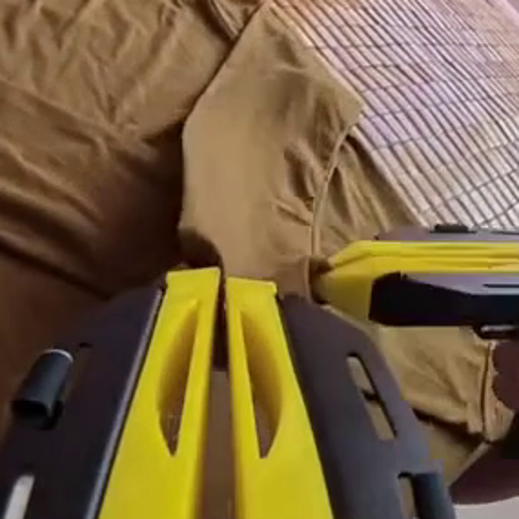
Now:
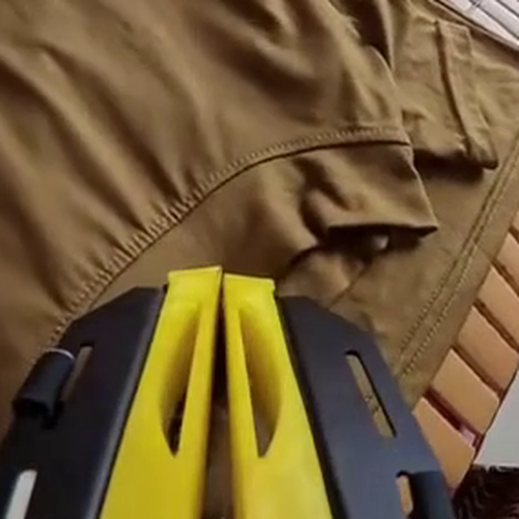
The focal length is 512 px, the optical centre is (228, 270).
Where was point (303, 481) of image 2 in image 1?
moved
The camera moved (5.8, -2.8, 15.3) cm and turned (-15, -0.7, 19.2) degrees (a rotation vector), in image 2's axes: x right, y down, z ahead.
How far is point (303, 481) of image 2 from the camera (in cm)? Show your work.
In image 1: it moved, so can't triangulate
Estimated depth ≈ 7.4 cm
